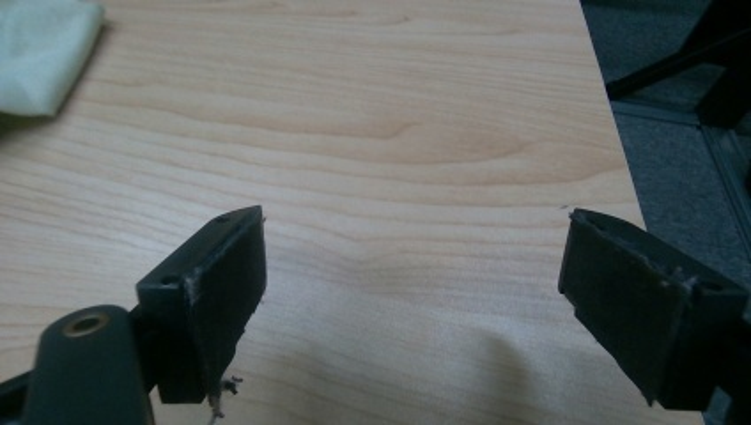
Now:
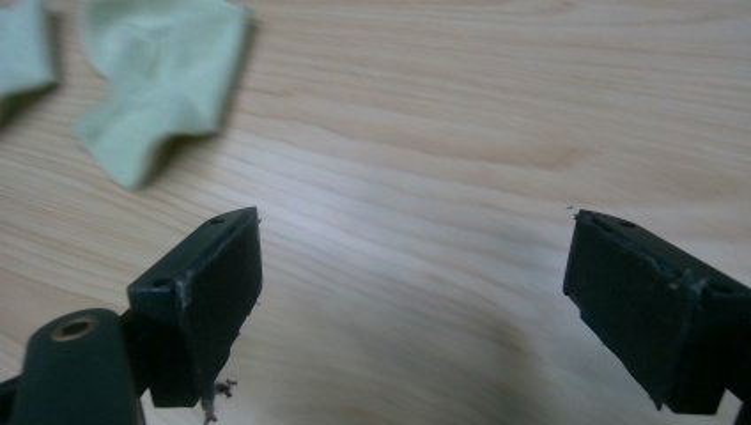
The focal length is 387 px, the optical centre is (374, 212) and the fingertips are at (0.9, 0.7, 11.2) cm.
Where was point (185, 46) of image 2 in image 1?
[20, 36]
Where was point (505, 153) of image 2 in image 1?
[345, 128]
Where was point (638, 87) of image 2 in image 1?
[458, 78]
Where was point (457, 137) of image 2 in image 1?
[303, 117]
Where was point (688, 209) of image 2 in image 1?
[491, 164]
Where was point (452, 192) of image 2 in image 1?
[295, 160]
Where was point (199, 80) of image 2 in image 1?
[34, 67]
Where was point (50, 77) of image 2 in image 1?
out of view
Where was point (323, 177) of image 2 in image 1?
[169, 155]
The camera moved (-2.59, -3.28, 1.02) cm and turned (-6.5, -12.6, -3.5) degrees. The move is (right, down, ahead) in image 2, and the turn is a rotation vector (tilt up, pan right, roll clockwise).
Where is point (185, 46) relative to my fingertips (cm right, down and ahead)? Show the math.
Match in image 1: (20, 36)
Lens distortion: small
With the camera's turn undone = (20, 36) rotated by (6.5, 12.6, 3.5) degrees = (148, -5)
Shift in y = -5 - 46 = -51 px
Pixels from centre = -5 - 212 = -217 px
Depth = (focal length * move down - pixels from centre * move ahead) / shift = (387 * (-3.28) - (-217) * 1.02) / (-51) = (-1269.36 - (-221.34)) / (-51) = -1048.02 / (-51) = 20.5 cm
Right of the camera ~ -10.2 cm
Down from the camera ~ -8.9 cm
Offset = (right, down, depth) - fingertips = (-10.2, -8.9, 20.5) - (0.9, 0.7, 11.2) = (-11.1, -9.6, 9.3) cm
Would the fingertips close on that exact spot? no
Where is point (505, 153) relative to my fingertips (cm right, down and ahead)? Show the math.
Match in image 1: (345, 128)
Lens distortion: small
With the camera's turn undone = (345, 128) rotated by (6.5, 12.6, 3.5) degrees = (438, 80)
Shift in y = 80 - 153 = -73 px
Pixels from centre = 80 - 212 = -132 px
Depth = (focal length * move down - pixels from centre * move ahead) / shift = (387 * (-3.28) - (-132) * 1.02) / (-73) = (-1269.36 - (-134.64)) / (-73) = -1134.72 / (-73) = 15.5 cm
Right of the camera = (x - centre x) * depth / focal length = (505 - 374) * 15.5 / 387 = 5.2 cm
Down from the camera = (y - centre y) * depth / focal length = (153 - 212) * 15.5 / 387 = -2.4 cm
Offset = (right, down, depth) - fingertips = (5.2, -2.4, 15.5) - (0.9, 0.7, 11.2) = (4.3, -3.1, 4.3) cm
Would the fingertips close on that exact spot? no
